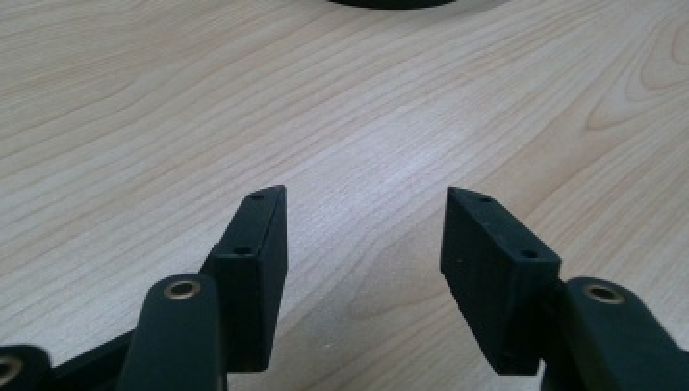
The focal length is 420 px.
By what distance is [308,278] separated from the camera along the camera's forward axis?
13.2 cm

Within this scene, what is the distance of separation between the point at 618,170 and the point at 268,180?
0.136 meters

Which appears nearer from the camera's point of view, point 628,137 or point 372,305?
point 372,305

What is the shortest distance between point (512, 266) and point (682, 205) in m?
0.133

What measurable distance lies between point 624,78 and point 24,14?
0.280m

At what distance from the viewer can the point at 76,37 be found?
181mm

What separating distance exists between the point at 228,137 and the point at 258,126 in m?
0.013

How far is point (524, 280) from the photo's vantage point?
7.2 cm

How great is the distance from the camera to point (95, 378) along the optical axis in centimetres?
6.1

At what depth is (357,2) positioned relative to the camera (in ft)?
0.687

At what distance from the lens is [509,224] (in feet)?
0.277

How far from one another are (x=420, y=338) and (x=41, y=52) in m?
0.192

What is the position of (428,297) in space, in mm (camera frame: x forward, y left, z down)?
(132, -26, 32)

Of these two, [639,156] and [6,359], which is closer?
[6,359]

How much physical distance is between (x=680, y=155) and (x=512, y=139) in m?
0.069

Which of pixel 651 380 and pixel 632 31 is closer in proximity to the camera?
pixel 651 380

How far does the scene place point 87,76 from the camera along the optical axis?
0.169m

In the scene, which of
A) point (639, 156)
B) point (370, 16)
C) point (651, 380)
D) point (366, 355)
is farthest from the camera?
point (370, 16)

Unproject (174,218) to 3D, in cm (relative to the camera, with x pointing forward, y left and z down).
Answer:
(13.8, 5.8, 0.8)

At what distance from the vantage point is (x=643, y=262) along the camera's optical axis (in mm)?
147

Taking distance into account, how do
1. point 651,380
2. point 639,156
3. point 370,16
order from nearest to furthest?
point 651,380, point 639,156, point 370,16

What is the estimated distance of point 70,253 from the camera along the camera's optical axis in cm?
12.8

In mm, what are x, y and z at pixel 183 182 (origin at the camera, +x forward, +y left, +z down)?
(147, 57, -5)
